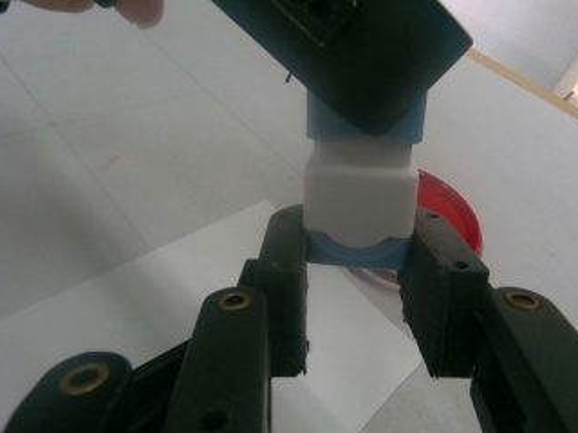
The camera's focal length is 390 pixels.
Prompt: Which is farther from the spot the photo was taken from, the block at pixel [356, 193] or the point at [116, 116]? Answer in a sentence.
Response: Between the point at [116, 116] and the block at pixel [356, 193], the one that lies farther from the camera is the point at [116, 116].

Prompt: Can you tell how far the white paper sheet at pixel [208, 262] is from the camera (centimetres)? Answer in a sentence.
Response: Measured from the camera, the white paper sheet at pixel [208, 262] is 17.2 centimetres away.

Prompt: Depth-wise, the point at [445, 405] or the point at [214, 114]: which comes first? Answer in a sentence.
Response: Checking the point at [445, 405] against the point at [214, 114], the one with less depth is the point at [445, 405].

